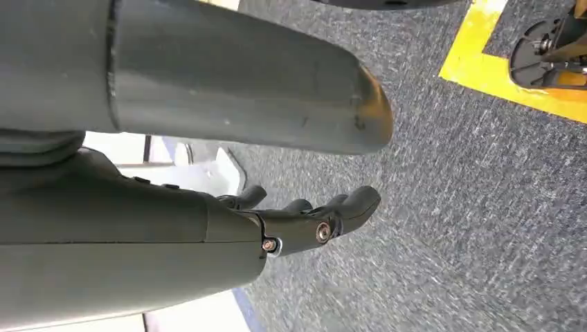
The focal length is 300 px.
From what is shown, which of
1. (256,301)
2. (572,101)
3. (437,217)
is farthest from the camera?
(256,301)

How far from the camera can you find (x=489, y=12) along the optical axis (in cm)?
41.8

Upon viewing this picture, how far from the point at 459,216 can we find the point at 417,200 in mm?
71

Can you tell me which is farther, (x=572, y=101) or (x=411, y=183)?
(x=411, y=183)

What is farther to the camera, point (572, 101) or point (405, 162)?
point (405, 162)

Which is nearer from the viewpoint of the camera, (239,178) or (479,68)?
(479,68)

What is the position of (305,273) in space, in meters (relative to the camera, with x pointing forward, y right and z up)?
(0.758, 0.029, -0.267)

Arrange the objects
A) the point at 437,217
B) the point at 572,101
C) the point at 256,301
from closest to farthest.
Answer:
the point at 572,101
the point at 437,217
the point at 256,301

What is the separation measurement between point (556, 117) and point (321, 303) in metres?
0.576

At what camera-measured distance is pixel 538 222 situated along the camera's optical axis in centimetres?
37.6

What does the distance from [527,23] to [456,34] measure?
9.1 cm

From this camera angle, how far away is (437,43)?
1.578 feet

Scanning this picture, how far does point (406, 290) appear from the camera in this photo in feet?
1.725

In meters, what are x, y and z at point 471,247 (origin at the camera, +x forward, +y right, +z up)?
(0.441, 0.263, -0.119)

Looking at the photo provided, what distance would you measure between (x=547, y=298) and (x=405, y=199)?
0.224 metres

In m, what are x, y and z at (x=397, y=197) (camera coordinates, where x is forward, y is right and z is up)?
(0.541, 0.187, -0.053)

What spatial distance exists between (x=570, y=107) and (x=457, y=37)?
0.181m

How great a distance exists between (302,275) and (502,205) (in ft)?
1.646

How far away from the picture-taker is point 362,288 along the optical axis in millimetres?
608

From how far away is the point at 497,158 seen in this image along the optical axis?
413 millimetres

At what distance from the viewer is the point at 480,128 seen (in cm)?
43.0

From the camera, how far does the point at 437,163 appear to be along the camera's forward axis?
19.00 inches

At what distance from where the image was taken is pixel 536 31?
1.225 feet
